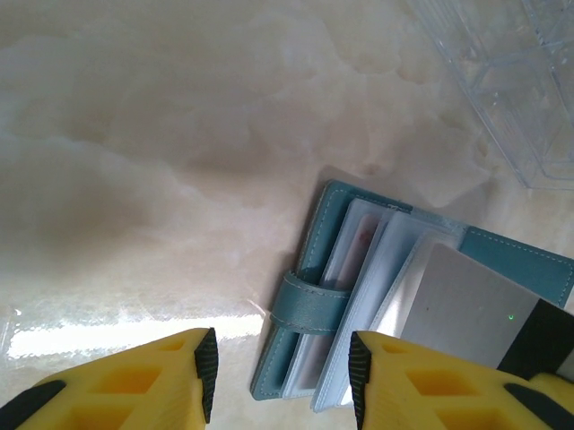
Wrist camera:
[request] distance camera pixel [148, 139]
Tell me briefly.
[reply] From where the picture was taken, pixel [148, 139] is about 4.3 inches away.
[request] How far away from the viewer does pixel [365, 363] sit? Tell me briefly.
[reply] The distance between the lens and pixel [365, 363] is 3.1 inches.
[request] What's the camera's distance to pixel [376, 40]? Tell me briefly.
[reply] Seen from the camera, pixel [376, 40] lies at a depth of 5.6 inches.
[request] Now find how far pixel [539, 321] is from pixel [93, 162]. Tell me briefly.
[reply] The segment joining pixel [93, 162] and pixel [539, 321] has a length of 5.8 inches.
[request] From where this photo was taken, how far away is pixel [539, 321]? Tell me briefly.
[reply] The camera is separated from pixel [539, 321] by 4.4 inches.
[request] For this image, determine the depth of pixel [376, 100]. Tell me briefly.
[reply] The estimated depth of pixel [376, 100] from the camera is 5.9 inches.
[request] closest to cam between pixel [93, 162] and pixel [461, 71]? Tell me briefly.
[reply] Of pixel [461, 71] and pixel [93, 162], the one nearer the lens is pixel [93, 162].
